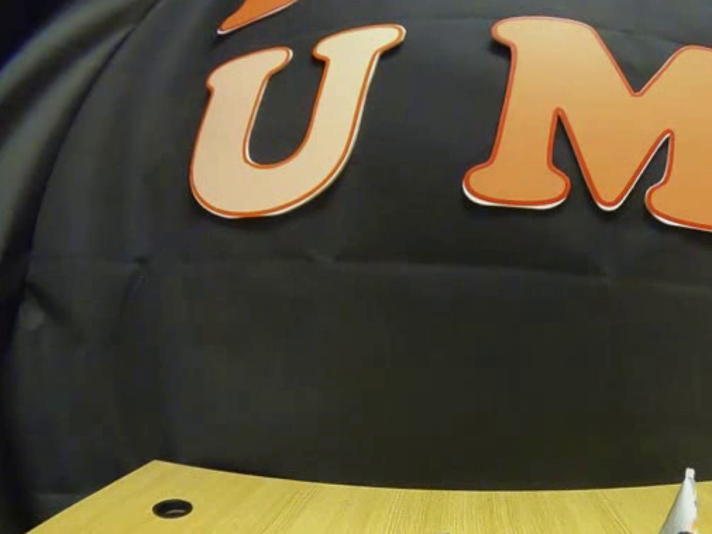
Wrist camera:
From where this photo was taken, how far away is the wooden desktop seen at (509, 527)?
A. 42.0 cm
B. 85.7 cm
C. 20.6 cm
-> A
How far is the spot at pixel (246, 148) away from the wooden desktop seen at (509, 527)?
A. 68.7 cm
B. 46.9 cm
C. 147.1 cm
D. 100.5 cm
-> A
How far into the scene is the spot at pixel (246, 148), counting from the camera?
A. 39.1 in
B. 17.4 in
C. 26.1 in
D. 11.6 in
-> C
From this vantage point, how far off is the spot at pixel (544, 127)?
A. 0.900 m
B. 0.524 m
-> B
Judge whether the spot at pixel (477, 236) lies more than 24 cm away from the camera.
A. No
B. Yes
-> B
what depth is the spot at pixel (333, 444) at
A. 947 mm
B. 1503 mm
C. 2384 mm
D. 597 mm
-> D
